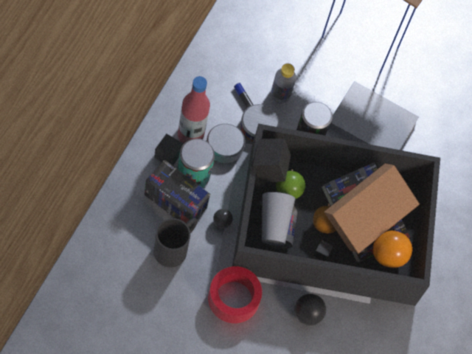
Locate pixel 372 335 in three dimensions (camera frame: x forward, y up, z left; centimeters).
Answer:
(261.8, -33.4, -28.7)

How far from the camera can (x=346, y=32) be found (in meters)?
2.939

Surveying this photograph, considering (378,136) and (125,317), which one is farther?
(378,136)

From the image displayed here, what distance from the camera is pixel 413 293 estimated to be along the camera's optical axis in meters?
2.599

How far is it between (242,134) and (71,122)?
0.870 meters

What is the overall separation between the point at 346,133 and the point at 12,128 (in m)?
1.086

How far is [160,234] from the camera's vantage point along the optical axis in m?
2.622

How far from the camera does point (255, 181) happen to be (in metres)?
2.739

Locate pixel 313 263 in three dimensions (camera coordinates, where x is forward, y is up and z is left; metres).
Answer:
(2.542, -0.177, -0.159)

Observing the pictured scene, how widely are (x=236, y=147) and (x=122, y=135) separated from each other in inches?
31.91

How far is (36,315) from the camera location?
8.381ft

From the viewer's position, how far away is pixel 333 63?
9.507 feet

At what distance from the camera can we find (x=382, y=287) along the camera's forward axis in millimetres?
2592

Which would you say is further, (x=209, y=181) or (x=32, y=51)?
(x=32, y=51)

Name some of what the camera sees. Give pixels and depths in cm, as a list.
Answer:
- can [197,161]: 262.5 cm
- box [372,208]: 257.5 cm

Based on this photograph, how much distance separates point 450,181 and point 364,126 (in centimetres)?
22.8

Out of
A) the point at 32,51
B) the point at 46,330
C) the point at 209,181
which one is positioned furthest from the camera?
the point at 32,51

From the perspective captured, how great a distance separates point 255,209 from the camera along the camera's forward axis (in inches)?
106.64
